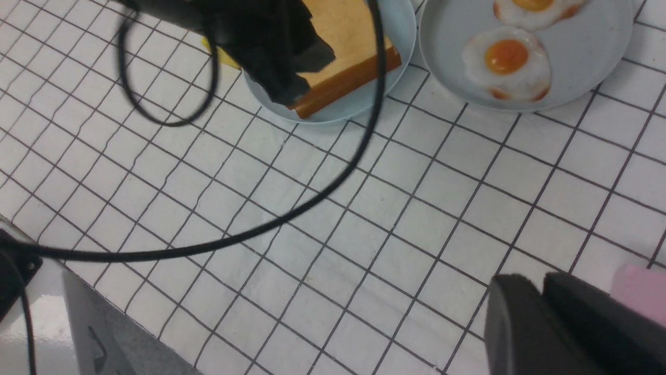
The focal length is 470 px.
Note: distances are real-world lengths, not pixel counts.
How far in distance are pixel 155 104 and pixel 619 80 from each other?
47.9cm

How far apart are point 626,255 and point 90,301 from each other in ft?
1.698

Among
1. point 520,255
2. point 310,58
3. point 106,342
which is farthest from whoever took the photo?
point 106,342

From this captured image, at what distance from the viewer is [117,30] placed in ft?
1.974

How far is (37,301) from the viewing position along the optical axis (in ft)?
1.623

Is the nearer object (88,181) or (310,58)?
(310,58)

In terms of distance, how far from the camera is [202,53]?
55.4cm

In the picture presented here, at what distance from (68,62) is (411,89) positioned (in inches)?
17.51

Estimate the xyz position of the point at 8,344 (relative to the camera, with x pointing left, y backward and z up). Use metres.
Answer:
(0.344, -0.484, -0.152)

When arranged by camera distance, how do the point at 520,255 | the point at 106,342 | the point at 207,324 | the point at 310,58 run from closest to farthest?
1. the point at 310,58
2. the point at 520,255
3. the point at 207,324
4. the point at 106,342

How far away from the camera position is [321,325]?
0.420 meters

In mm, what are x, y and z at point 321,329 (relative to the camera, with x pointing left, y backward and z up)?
(19, -419, -118)

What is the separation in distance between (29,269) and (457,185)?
452 millimetres

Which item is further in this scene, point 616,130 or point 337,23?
point 337,23

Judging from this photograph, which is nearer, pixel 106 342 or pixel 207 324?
pixel 207 324

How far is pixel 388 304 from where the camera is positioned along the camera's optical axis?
1.349ft

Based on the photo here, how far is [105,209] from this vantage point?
1.704 ft

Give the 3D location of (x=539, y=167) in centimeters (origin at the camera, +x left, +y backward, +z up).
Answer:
(-17.2, -41.6, 2.5)

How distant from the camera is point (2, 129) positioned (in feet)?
1.963

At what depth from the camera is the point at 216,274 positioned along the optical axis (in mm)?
461

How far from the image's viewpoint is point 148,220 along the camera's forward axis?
501mm

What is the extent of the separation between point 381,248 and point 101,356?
322mm

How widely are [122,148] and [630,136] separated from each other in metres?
0.515
